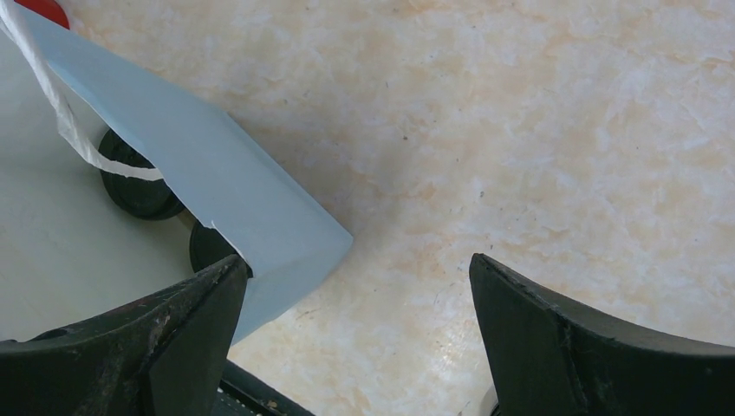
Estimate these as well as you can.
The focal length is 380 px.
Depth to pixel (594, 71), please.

0.387 m

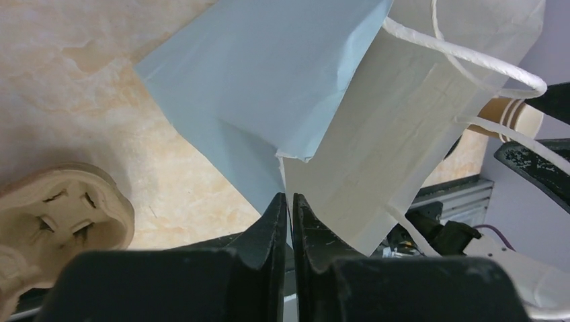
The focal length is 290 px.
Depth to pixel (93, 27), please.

0.285 m

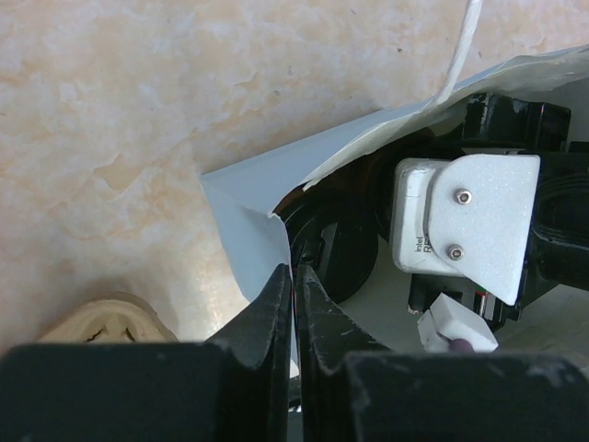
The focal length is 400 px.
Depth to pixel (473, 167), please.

0.135 m

